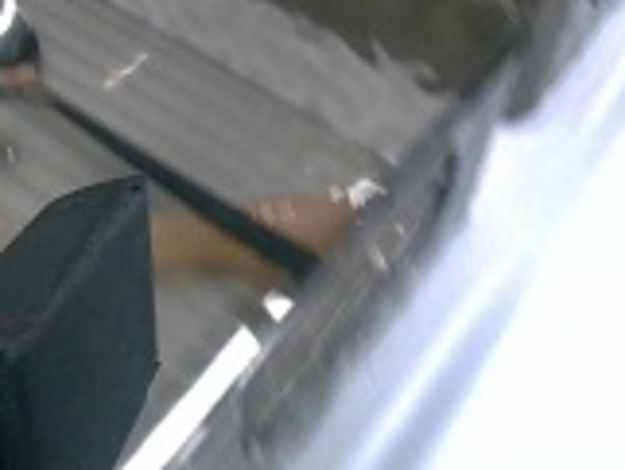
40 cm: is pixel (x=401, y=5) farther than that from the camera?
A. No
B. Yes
A.
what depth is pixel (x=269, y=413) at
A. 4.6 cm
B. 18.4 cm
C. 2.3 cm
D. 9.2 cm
B.
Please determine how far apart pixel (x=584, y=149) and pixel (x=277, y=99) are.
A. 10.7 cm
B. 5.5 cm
A.
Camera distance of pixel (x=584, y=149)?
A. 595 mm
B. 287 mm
B.
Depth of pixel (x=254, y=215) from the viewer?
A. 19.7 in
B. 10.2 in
B.
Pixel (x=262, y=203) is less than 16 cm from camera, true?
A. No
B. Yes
A.
